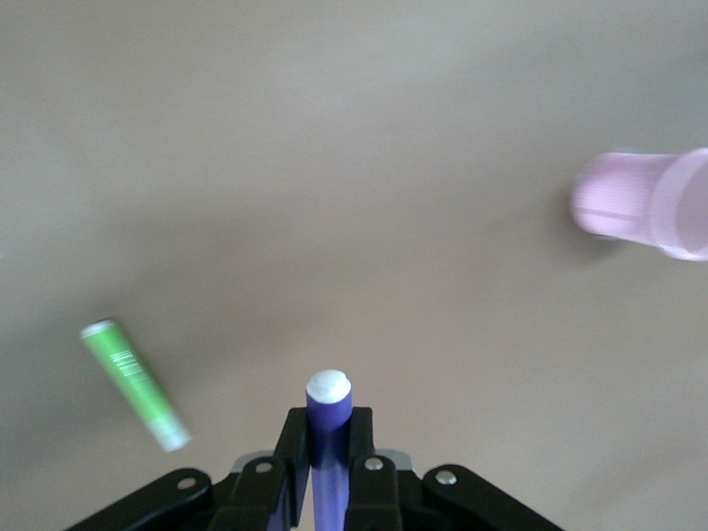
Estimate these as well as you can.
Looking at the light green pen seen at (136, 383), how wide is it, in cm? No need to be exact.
3
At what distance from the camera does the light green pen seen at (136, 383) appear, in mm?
360
